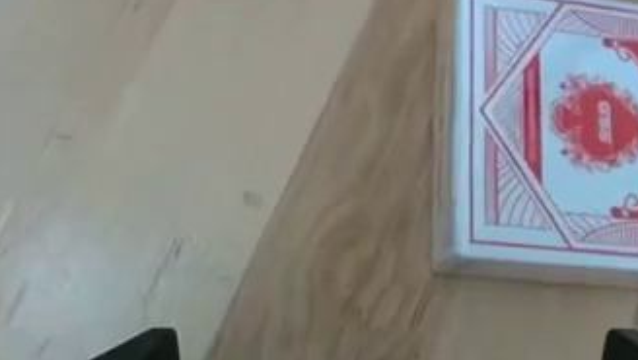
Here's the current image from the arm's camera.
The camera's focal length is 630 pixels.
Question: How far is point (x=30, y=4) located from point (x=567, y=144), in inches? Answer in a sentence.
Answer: Measured in 3D, the distance from point (x=30, y=4) to point (x=567, y=144) is 5.0 inches.

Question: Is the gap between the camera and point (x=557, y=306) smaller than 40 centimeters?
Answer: Yes.

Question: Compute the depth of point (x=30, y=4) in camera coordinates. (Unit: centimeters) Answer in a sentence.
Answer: Point (x=30, y=4) lies at roughly 15.3 centimeters from the camera.

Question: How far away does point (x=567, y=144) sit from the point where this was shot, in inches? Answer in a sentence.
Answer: The camera sees point (x=567, y=144) at a depth of 5.4 inches.

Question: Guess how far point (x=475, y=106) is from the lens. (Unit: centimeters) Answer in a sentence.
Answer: In this image, the depth of point (x=475, y=106) is roughly 13.8 centimeters.

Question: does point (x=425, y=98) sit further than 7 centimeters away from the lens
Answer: Yes.

